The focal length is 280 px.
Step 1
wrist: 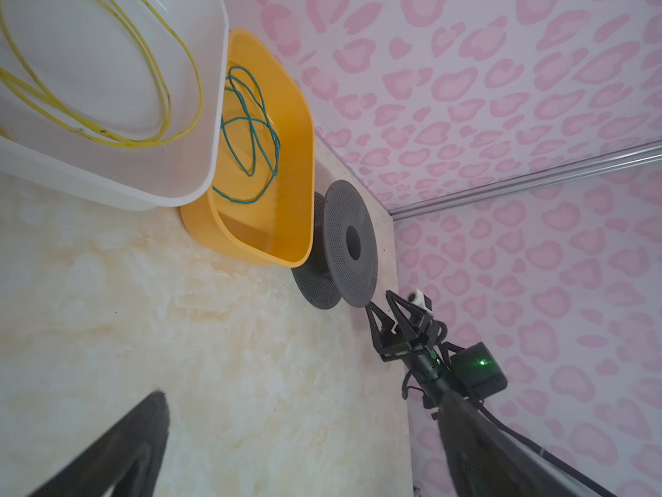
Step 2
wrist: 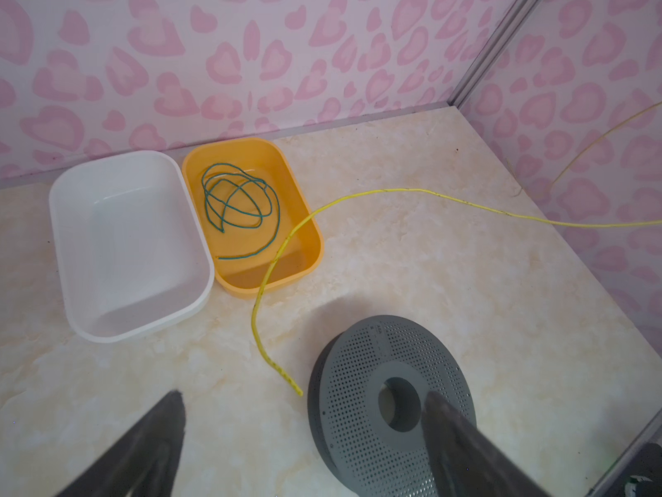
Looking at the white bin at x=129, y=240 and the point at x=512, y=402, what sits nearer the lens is the white bin at x=129, y=240.
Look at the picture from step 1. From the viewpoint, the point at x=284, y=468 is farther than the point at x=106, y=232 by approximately 0.136 m.
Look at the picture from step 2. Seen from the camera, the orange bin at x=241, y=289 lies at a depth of 0.344 m.
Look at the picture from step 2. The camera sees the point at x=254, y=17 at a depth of 0.403 m.
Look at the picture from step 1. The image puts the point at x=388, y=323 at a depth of 0.535 m.
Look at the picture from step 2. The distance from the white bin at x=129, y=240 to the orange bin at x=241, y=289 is 0.200 m.
